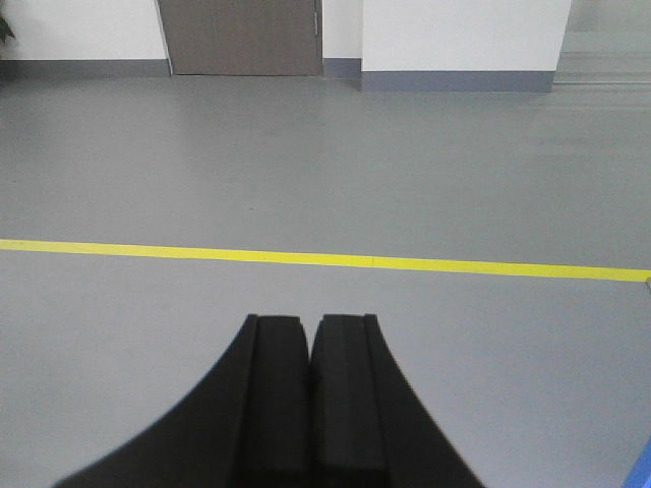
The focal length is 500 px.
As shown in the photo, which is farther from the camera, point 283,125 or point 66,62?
point 66,62

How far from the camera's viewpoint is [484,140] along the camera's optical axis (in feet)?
6.938

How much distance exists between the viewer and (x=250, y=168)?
204.0 centimetres

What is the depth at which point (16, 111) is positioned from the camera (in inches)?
106.87

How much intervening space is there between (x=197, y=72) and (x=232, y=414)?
10.329 feet

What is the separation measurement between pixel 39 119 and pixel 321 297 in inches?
78.95

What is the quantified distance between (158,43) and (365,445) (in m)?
3.189

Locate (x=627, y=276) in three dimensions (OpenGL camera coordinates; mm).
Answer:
(866, -152, -1397)

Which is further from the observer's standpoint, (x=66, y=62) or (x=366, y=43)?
(x=66, y=62)

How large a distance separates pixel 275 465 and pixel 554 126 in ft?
7.850

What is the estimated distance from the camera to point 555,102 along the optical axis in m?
2.396

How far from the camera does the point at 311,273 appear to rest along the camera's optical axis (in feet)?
4.830

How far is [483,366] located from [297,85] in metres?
2.020

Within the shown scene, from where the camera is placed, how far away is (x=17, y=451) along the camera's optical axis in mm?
1057

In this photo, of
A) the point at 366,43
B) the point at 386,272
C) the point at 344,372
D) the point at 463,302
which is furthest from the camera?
the point at 366,43

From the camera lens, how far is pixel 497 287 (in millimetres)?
1383

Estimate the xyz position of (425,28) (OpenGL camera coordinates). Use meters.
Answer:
(0.551, 0.938, -2.469)

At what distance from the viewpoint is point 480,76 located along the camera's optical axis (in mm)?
2542

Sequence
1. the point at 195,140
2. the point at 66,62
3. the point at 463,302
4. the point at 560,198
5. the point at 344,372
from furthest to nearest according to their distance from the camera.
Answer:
the point at 66,62
the point at 195,140
the point at 560,198
the point at 463,302
the point at 344,372

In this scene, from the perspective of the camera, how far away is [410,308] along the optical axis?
1.334 metres

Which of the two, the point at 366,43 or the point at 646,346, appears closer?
the point at 646,346

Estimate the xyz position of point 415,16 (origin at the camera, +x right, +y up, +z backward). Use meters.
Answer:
(0.496, 0.987, -2.443)

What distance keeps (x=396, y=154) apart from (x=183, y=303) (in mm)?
1094
